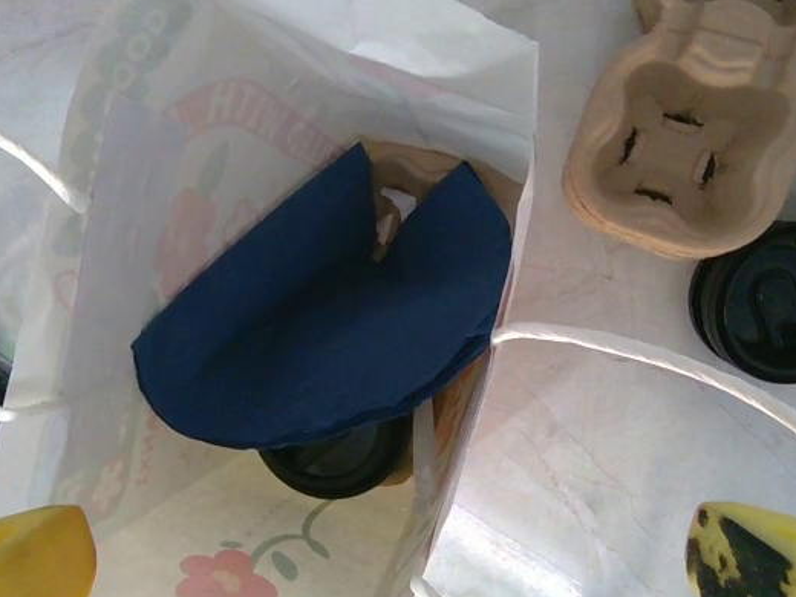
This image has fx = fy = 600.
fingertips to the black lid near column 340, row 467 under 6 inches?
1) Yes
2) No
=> 2
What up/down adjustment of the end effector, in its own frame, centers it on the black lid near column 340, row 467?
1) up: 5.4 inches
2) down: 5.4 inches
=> 2
